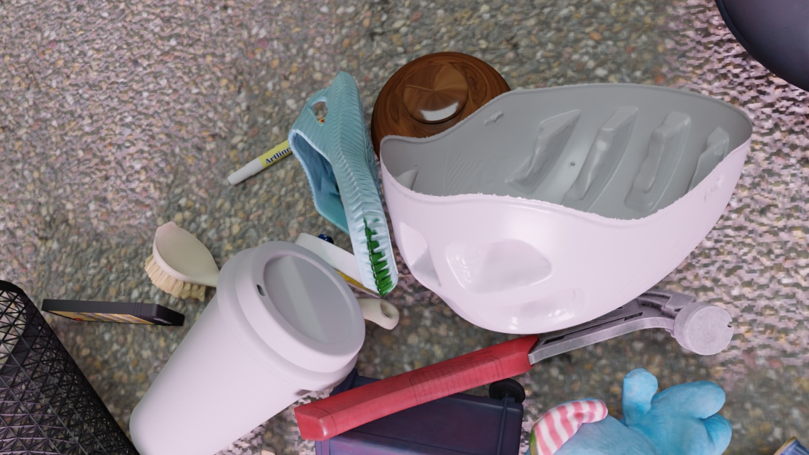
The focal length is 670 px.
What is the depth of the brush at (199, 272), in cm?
63.6
